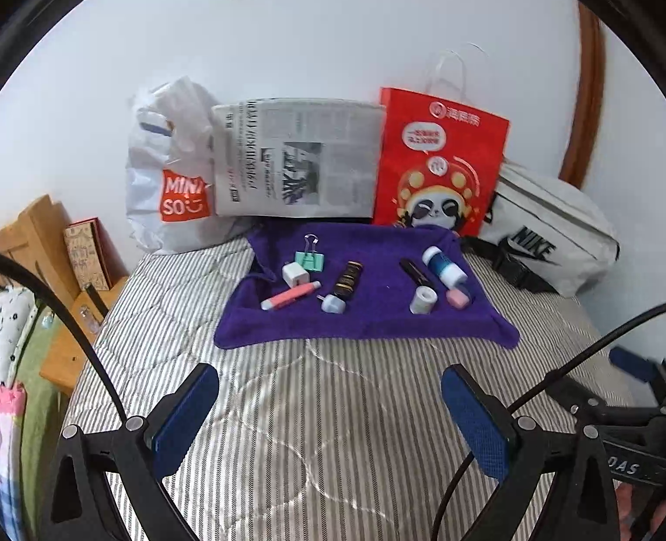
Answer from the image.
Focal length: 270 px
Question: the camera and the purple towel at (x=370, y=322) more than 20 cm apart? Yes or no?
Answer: Yes.

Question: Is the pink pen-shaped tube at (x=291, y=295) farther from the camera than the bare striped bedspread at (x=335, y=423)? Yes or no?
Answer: Yes.

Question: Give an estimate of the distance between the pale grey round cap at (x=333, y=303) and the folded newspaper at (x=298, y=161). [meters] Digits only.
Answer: 0.232

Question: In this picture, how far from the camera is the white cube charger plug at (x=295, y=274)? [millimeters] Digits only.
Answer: 354

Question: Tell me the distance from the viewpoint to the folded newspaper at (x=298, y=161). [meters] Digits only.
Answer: 0.397

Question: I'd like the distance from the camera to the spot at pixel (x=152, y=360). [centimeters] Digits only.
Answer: 26.4

